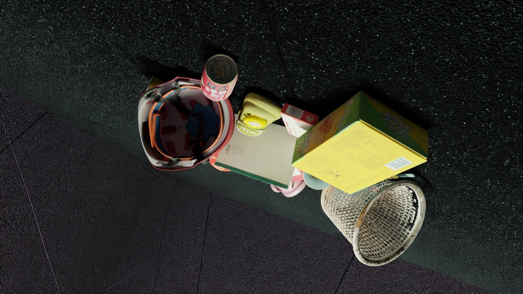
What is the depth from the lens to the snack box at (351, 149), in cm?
71.2
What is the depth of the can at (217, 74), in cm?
72.4
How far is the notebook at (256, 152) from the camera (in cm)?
94.8
